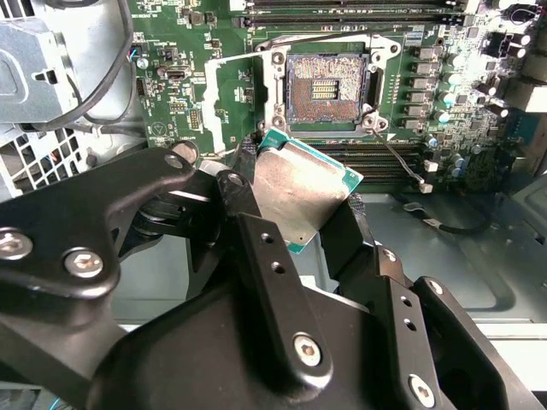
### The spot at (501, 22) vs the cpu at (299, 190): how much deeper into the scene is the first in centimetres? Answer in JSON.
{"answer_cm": 8.6}

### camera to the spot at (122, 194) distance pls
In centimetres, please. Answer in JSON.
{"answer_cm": 8.5}

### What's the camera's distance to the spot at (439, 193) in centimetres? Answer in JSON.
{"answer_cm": 29.9}

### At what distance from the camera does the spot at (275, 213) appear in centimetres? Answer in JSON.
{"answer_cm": 14.8}

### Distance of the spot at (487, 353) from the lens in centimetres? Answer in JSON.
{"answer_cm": 8.8}

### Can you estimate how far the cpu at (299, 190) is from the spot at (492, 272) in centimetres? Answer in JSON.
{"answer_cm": 16.2}

